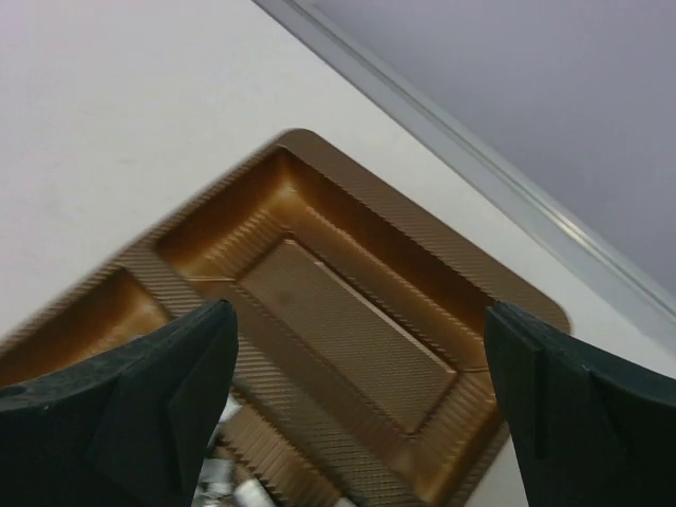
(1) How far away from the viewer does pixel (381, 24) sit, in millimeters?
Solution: 418mm
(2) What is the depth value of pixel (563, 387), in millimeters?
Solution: 90mm
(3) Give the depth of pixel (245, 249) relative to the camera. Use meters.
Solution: 0.284m
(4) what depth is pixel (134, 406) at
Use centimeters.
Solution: 8.7cm
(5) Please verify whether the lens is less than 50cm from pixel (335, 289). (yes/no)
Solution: Yes
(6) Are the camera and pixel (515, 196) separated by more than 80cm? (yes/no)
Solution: No
